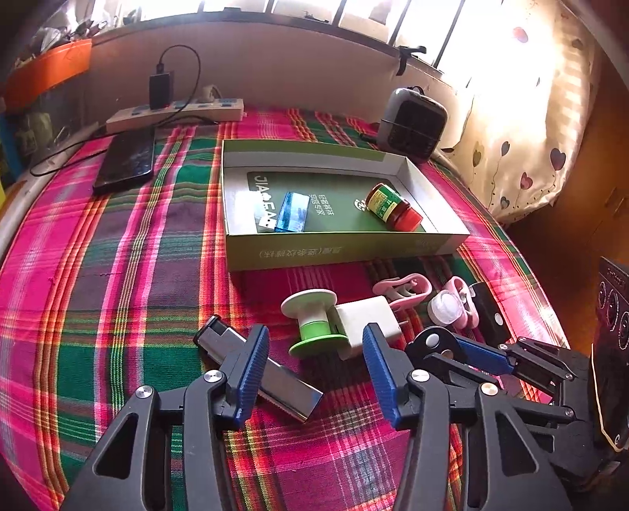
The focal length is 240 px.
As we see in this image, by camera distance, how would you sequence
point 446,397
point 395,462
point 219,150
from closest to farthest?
1. point 446,397
2. point 395,462
3. point 219,150

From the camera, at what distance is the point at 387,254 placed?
0.203 metres

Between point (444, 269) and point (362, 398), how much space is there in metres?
0.163

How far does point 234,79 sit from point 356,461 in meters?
0.583

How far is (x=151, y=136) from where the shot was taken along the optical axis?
244 millimetres

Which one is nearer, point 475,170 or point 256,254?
point 256,254

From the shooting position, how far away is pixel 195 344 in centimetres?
12.6

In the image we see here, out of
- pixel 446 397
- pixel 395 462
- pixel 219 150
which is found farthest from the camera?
pixel 219 150

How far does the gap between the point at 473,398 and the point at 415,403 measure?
0.93 inches

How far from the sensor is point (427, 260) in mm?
227

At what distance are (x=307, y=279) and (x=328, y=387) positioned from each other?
0.078m

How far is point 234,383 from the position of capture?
0.240ft

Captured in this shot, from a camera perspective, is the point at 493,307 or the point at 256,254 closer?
the point at 256,254

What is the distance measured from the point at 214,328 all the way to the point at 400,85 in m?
0.623

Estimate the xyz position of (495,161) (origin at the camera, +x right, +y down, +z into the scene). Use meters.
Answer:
(0.480, -0.279, 0.460)

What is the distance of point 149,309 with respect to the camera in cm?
12.9

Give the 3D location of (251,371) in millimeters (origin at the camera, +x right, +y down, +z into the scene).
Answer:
(-24, 39, 83)

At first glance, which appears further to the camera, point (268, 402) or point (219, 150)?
point (219, 150)

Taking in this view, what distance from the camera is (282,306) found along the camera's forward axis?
5.41 inches

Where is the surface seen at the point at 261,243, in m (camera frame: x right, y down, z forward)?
(-0.033, -0.014, 0.147)

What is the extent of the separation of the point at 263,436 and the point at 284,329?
6.7 centimetres

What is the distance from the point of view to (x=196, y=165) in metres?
0.231

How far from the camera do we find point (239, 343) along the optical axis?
12.5 cm
